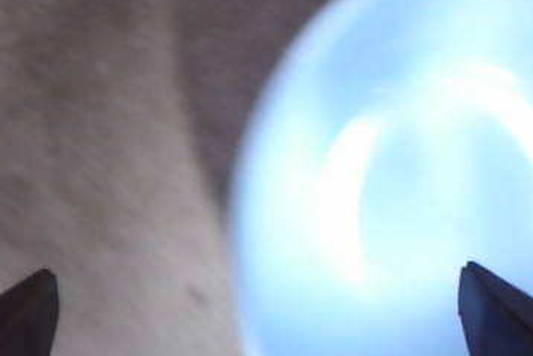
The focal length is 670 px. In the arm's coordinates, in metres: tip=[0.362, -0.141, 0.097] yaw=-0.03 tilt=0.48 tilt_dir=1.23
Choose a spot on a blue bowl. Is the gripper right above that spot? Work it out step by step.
Blue bowl: pixel (503, 103)
Going straight down, the gripper lands at: (251, 273)
Offset right in the image ≈ 0.078 m
Offset up in the image ≈ 0.041 m
Image right, in the arm's axes = (cos(yaw), sin(yaw)) = (cos(-0.03), sin(-0.03)) = (1.000, -0.030)
Image up, in the arm's axes = (-sin(yaw), cos(yaw)) = (0.030, 1.000)
Move = offset right × image right + offset up × image up = 0.078 × (1.000, -0.030) + 0.041 × (0.030, 1.000) = (0.079, 0.039) m
New position = tip + move = (0.362, -0.141) + (0.079, 0.039) = (0.441, -0.102) m
Distance to move = √(0.079² + 0.039²) = 0.088 m
Lined up (within 0.02 m)? 0.088 ≥ 0.02, so no
